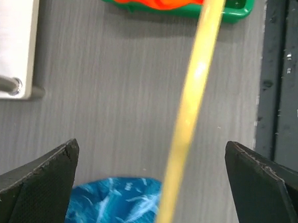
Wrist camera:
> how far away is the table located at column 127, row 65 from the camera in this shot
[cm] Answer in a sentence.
That's 46.8 centimetres.
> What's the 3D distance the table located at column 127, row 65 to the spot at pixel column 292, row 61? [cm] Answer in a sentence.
The distance is about 27.6 centimetres.
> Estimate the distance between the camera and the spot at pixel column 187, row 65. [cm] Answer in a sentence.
The camera is 44.5 centimetres from the spot at pixel column 187, row 65.
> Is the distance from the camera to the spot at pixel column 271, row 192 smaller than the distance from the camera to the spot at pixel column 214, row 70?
yes
